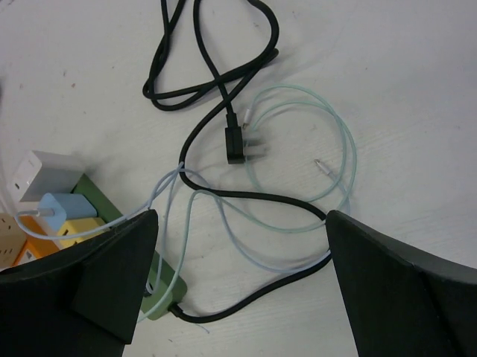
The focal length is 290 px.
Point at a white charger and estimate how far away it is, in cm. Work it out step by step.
Pixel: (43, 172)
Opposite edges: (45, 152), (46, 193)
Span in the image = sqrt((46 - 45)^2 + (193 - 152)^2) = 41 px
Physical span ≈ 4.6 cm
Depth = focal length * physical span / span in the image = 290 * 4.6 / 41 = 32.5 cm
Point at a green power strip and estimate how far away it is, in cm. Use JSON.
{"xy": [108, 212], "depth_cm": 35.2}
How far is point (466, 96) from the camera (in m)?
0.255
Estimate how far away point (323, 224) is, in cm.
28.9
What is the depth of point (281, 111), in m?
0.309
